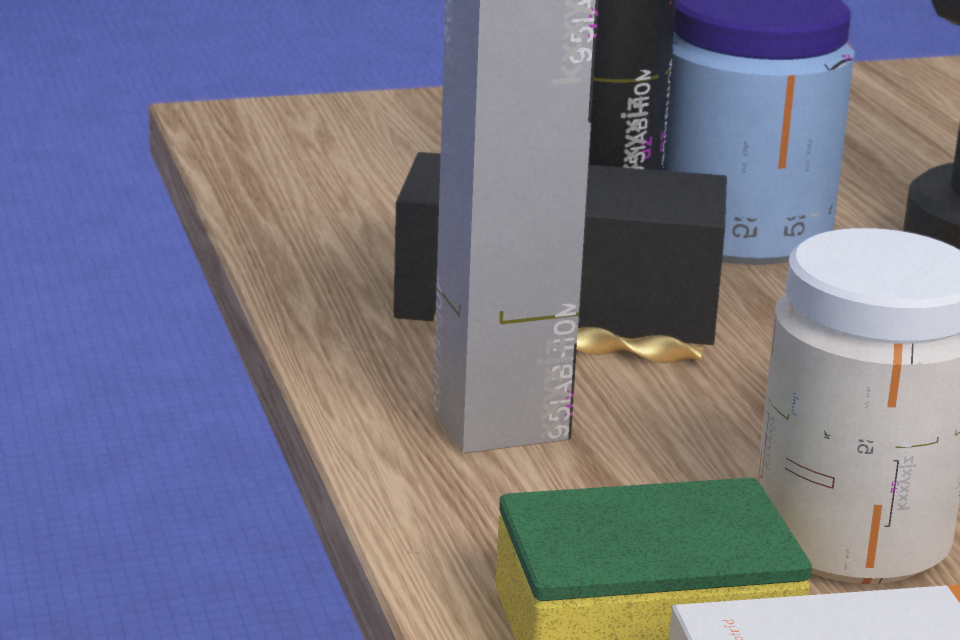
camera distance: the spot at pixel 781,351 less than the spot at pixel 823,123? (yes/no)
Yes.
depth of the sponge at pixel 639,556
Roughly 61.1 cm.
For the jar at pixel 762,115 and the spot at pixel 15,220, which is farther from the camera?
The spot at pixel 15,220.
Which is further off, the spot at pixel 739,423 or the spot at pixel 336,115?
The spot at pixel 336,115.
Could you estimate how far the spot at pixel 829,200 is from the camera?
Roughly 91.0 cm.
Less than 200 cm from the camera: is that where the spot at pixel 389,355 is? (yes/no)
Yes.
